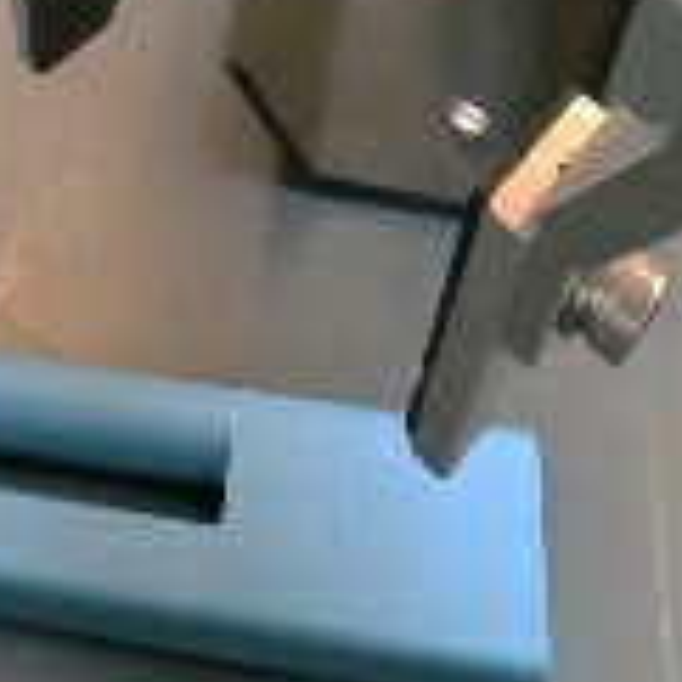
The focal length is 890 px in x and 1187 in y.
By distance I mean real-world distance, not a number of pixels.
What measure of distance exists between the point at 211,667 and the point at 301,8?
167mm

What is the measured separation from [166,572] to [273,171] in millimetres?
123

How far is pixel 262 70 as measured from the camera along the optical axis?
10.53 inches

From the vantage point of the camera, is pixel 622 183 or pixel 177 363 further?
pixel 177 363

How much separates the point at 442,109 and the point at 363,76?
28 millimetres

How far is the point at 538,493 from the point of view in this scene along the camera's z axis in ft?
0.732

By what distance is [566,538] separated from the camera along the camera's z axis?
0.242 metres

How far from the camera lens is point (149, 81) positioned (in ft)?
1.004

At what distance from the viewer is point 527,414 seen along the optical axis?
0.848ft

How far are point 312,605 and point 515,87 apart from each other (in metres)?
0.165

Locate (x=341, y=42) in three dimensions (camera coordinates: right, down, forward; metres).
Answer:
(-0.001, -0.078, 0.313)

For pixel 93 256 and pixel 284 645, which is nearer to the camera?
pixel 284 645

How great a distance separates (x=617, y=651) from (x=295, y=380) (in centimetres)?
9.7

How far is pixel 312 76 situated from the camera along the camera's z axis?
0.294 metres

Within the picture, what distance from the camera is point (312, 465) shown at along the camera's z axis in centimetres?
21.9

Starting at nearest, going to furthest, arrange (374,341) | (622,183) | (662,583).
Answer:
1. (622,183)
2. (662,583)
3. (374,341)

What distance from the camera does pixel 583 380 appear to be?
0.872 feet

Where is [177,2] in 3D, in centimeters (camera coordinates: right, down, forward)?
(-6.1, -9.5, 32.7)

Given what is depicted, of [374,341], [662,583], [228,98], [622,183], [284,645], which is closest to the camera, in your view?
[622,183]

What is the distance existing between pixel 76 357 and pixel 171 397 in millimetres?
43

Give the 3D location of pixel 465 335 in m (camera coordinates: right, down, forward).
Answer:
(0.016, -0.001, 0.123)

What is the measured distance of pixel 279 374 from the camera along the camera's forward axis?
0.255m

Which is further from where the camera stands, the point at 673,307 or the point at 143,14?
the point at 143,14
